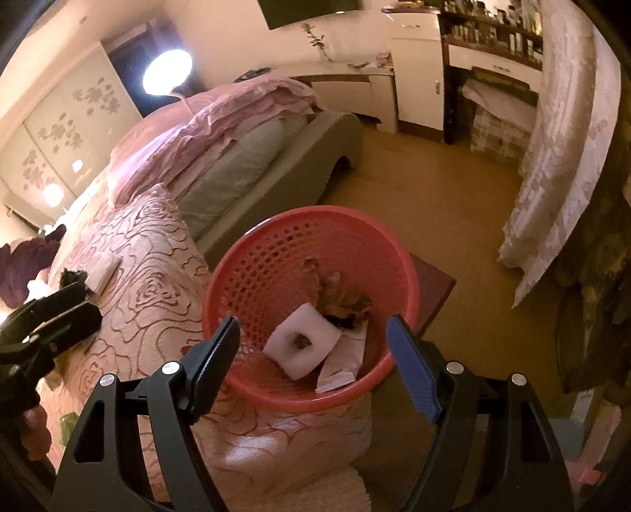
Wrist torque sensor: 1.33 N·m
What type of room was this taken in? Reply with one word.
Bedroom
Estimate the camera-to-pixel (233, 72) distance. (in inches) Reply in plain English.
Close to 85.6 inches.
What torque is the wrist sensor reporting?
1.33 N·m
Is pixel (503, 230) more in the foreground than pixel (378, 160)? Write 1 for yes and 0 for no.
1
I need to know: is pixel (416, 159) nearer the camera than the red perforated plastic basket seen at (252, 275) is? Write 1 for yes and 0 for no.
0
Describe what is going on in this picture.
A gripper with two dark jaws is positioned around a red perforated basket that holds a white item with a hole in it and some crumpled scraps. Behind it is a bed with pink and patterned bedding. A wall-mounted screen, white cabinets, a lit lamp and a pale curtain can also be seen.
